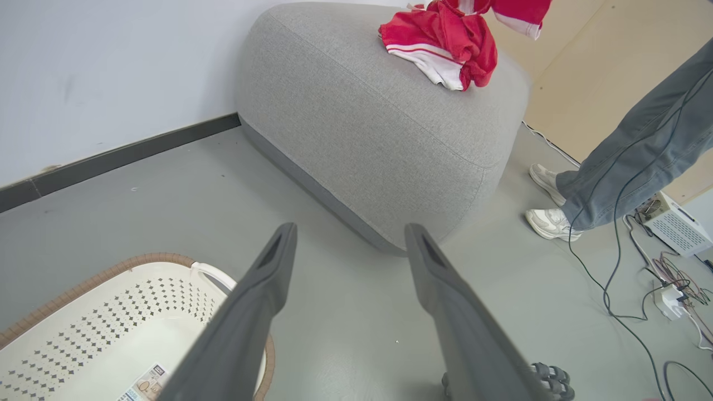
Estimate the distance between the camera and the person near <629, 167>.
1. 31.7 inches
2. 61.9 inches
1
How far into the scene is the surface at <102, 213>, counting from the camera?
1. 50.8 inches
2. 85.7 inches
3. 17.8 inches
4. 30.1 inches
3
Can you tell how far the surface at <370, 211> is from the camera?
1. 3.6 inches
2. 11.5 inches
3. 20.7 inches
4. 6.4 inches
3
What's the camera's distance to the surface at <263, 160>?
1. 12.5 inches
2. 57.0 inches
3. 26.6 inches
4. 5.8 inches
3
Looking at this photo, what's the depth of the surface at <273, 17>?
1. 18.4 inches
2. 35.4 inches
1
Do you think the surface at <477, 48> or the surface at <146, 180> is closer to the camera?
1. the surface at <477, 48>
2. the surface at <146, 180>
1
